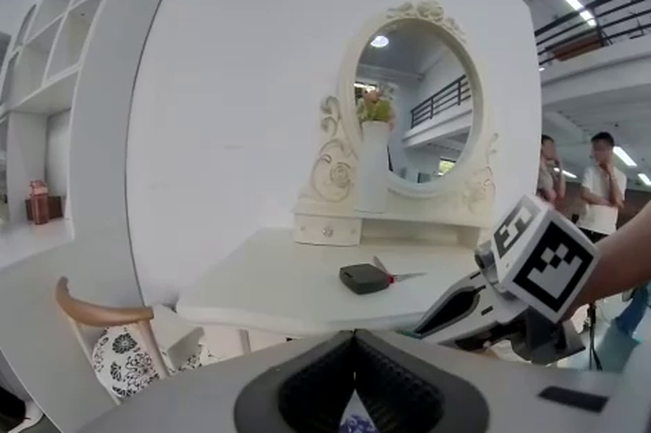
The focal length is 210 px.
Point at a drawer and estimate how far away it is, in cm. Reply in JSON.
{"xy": [310, 229], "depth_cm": 51.7}
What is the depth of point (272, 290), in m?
0.296
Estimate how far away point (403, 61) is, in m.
0.571
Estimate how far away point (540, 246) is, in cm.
11.6
